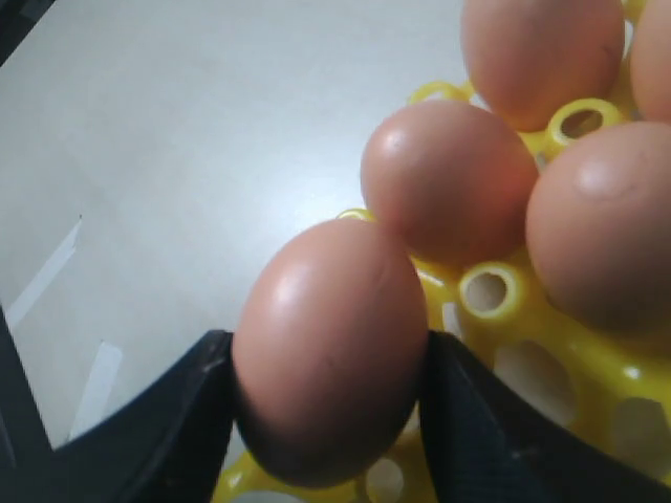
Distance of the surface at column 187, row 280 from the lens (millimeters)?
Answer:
255 mm
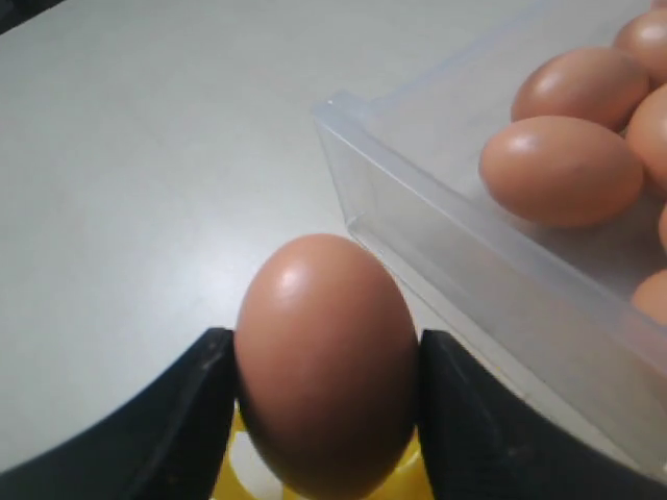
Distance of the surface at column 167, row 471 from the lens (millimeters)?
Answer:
72 mm
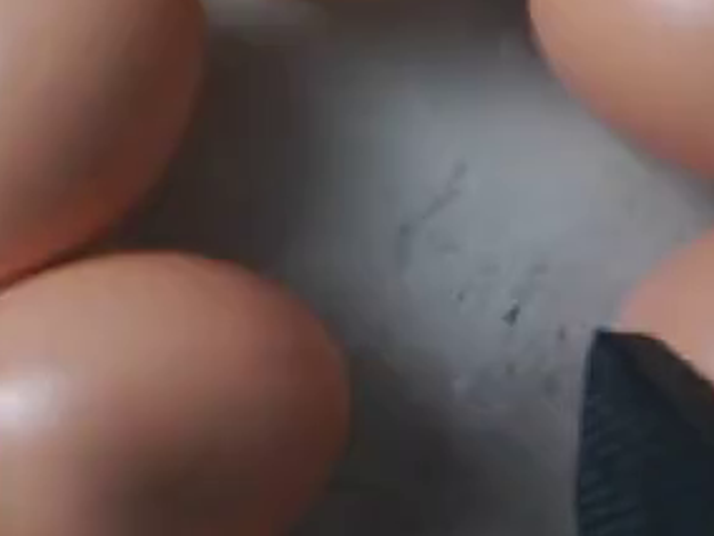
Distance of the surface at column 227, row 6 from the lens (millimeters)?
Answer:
194 mm
